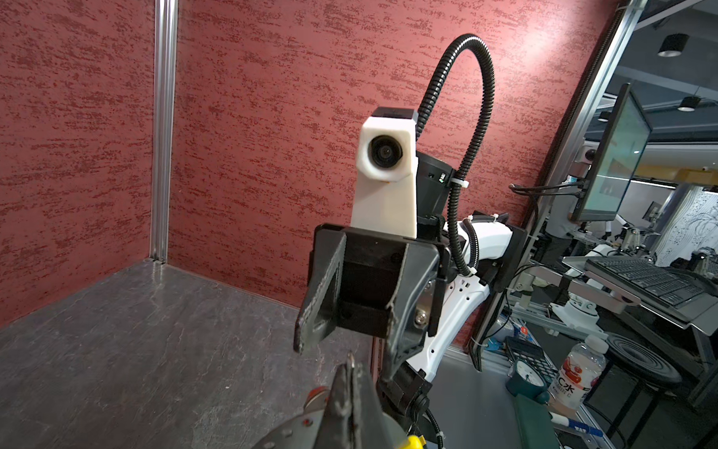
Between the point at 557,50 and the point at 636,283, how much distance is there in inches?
18.78

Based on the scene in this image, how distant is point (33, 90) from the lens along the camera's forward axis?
46.0cm

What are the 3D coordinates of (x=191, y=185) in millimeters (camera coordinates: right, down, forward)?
(-505, -110, 790)

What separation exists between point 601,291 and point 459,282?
421 mm

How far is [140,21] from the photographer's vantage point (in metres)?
0.616

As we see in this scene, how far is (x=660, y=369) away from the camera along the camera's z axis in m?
1.344

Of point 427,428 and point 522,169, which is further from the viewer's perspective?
point 522,169

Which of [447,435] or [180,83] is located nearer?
[447,435]

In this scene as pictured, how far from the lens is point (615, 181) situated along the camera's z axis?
605 mm

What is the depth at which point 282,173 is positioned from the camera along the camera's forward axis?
0.750 meters

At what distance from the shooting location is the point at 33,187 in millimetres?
495

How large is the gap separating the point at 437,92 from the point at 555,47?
0.653 meters

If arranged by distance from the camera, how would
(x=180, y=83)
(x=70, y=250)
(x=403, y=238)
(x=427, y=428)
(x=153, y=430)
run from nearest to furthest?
(x=403, y=238)
(x=153, y=430)
(x=427, y=428)
(x=70, y=250)
(x=180, y=83)

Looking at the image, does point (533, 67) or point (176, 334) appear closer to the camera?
point (176, 334)

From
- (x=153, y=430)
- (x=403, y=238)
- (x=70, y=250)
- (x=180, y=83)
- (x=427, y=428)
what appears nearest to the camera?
(x=403, y=238)

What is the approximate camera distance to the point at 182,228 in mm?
833

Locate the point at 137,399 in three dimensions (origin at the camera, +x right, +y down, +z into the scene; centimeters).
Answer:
(-37.8, 27.9, 44.5)

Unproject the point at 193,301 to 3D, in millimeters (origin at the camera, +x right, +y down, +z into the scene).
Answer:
(-431, 187, 687)

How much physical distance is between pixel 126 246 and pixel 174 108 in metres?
0.386

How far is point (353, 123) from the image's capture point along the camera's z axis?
696 millimetres

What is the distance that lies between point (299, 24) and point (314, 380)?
77.6 cm

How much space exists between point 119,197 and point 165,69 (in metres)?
0.335

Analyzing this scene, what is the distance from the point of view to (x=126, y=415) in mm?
421
